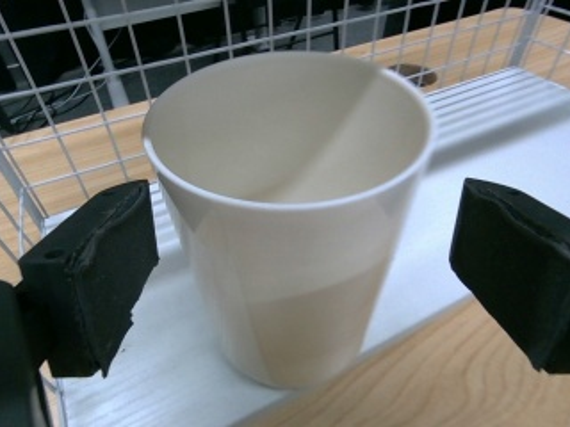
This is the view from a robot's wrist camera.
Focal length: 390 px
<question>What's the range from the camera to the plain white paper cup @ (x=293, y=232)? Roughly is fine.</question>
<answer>Approximately 0.08 m.</answer>
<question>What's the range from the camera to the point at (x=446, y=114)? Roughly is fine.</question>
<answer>Approximately 0.29 m.</answer>
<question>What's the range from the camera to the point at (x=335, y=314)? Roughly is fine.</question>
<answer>Approximately 0.11 m.</answer>
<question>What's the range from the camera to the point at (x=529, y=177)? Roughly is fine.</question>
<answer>Approximately 0.24 m.</answer>
